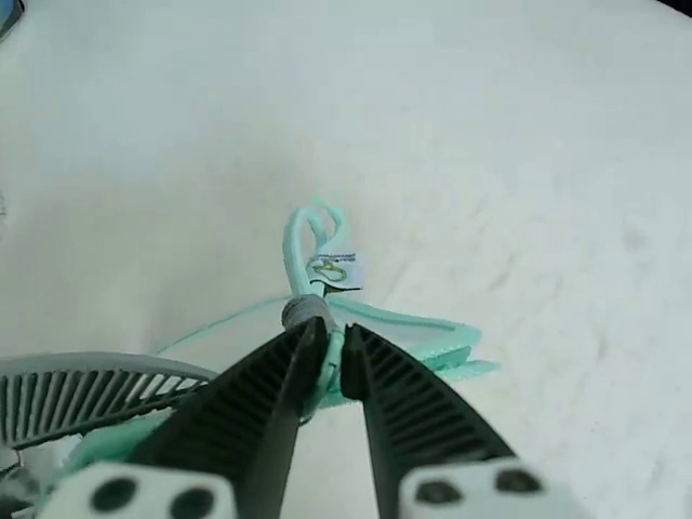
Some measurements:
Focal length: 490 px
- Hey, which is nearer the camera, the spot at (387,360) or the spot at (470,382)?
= spot at (387,360)
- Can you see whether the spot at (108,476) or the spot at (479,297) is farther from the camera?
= spot at (479,297)
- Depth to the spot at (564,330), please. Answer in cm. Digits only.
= 32.9
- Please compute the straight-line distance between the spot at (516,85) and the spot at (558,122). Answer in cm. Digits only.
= 4.3
